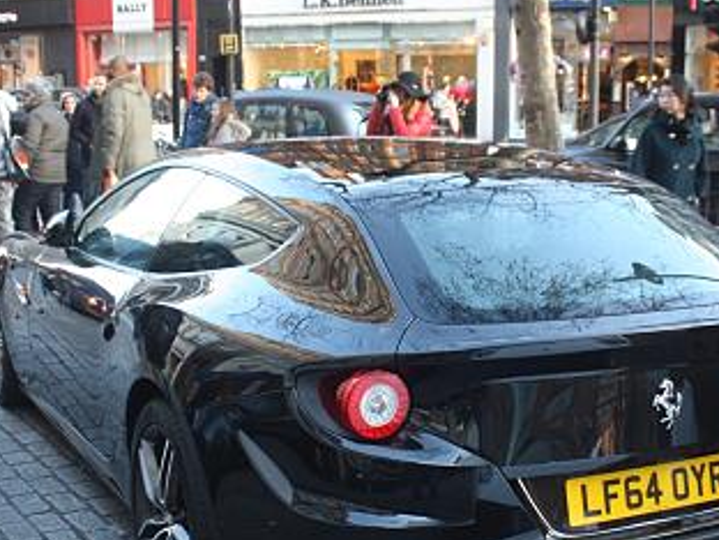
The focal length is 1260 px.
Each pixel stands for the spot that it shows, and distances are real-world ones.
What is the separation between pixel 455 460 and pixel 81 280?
2472mm

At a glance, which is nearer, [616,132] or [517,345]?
[517,345]

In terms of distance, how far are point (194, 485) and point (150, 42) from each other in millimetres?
39750

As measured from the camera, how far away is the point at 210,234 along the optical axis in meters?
4.52

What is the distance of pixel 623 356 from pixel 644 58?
1250 inches

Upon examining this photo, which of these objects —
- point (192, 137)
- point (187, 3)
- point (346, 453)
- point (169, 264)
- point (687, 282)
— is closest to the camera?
point (346, 453)

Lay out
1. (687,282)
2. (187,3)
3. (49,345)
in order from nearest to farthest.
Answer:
(687,282) < (49,345) < (187,3)

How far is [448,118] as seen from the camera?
21362mm

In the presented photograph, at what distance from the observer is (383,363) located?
3.31m

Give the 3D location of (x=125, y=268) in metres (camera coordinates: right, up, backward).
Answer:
(-0.93, 0.00, -4.98)

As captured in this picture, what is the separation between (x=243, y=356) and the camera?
11.9 feet

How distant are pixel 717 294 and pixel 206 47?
123ft

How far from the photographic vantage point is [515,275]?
12.2 ft

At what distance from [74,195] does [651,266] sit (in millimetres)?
9398

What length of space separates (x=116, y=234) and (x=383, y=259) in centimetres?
203

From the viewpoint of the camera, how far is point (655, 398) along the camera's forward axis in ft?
11.5

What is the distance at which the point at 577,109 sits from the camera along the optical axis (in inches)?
1349

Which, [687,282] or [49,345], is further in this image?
[49,345]

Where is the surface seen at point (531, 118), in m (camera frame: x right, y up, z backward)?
(1.59, 1.39, -11.68)

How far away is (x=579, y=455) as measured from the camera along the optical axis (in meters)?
3.41

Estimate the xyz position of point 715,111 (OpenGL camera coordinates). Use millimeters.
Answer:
(4592, 2033, -16298)

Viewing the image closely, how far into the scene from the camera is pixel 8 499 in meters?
5.51

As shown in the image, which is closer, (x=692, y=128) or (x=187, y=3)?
(x=692, y=128)
